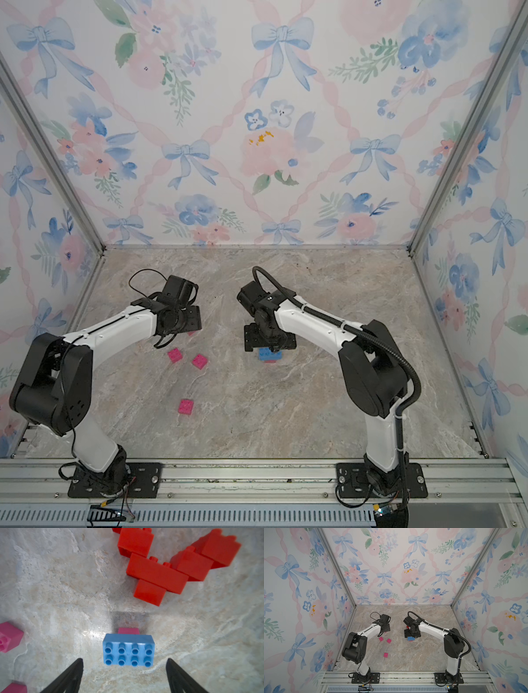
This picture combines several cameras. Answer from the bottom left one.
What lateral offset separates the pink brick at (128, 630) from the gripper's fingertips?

right by 2 mm

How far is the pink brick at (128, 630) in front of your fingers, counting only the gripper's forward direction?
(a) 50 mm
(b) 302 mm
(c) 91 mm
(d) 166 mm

a

